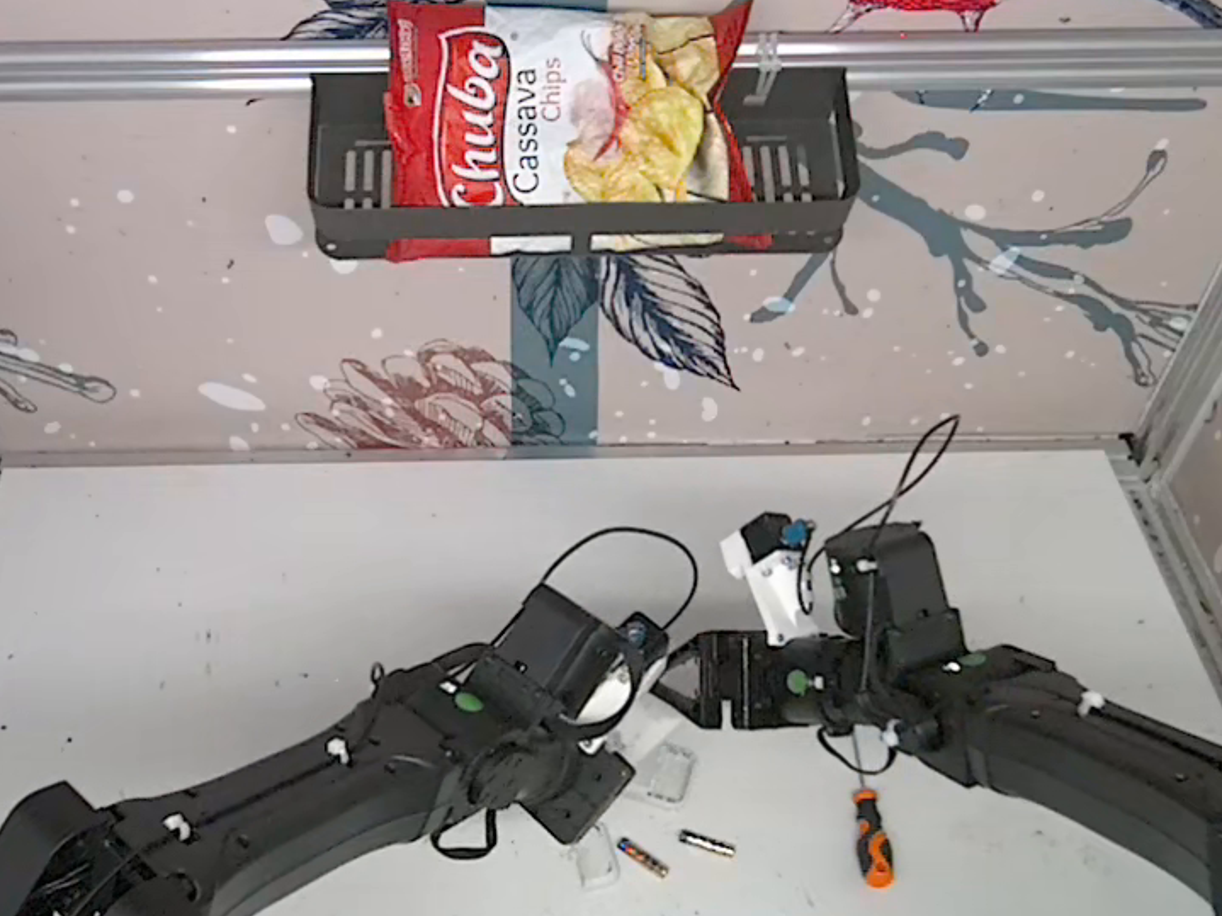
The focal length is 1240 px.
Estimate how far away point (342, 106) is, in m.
0.94
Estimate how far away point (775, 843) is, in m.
0.96
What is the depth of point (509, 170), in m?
0.89
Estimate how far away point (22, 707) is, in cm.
106.4
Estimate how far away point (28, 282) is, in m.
1.12
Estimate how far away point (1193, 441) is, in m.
1.22
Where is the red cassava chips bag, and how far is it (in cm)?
(490, 102), 88.5 cm
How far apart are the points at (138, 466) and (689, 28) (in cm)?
67.7
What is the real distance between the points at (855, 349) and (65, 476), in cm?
79.8
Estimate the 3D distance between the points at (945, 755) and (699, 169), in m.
0.45
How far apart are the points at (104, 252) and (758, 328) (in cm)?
60.8
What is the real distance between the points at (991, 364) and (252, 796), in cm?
93.9
